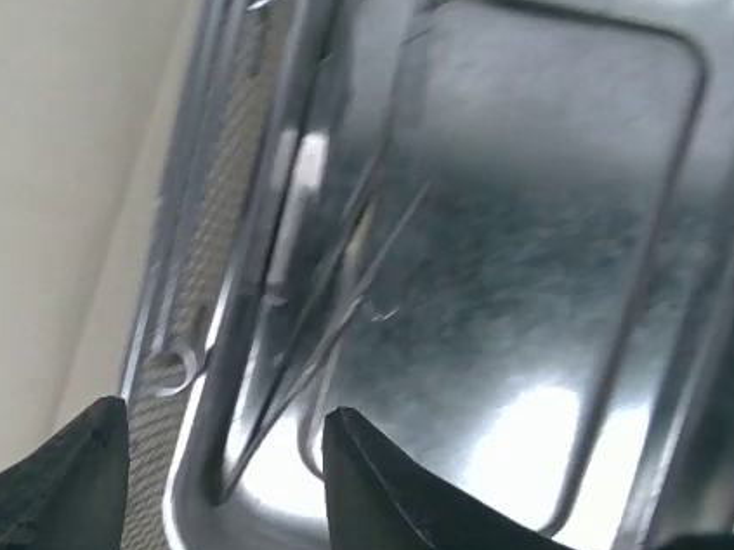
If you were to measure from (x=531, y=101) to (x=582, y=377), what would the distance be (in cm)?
9.3

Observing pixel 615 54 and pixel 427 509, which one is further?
pixel 615 54

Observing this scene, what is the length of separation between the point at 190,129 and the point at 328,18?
78 millimetres

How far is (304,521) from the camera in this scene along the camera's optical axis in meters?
0.266

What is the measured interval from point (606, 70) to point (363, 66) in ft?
0.256

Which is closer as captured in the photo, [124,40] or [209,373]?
[209,373]

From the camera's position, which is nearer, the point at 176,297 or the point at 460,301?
the point at 176,297

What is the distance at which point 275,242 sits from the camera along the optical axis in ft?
0.874

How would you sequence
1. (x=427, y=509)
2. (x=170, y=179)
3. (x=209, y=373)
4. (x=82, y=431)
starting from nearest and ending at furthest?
(x=427, y=509), (x=82, y=431), (x=170, y=179), (x=209, y=373)

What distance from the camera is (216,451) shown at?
0.258 m

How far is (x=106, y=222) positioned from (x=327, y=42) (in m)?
0.101

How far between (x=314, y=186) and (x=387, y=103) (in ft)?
0.122

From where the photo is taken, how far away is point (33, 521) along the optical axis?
0.259 ft

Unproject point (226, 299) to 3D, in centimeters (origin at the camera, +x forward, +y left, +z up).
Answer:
(23.6, 4.5, -0.8)

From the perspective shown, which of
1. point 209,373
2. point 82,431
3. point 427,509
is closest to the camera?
point 427,509

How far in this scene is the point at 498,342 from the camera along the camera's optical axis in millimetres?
264

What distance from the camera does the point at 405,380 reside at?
0.869ft

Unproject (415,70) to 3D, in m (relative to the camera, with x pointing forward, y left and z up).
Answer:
(0.266, -0.015, 0.069)

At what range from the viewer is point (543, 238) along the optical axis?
0.265 metres

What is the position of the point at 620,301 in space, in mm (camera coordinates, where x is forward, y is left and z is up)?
(264, -81, -9)

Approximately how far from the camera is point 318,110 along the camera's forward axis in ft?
0.867

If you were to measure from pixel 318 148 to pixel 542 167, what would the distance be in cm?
7.5

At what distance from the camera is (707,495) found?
250 mm
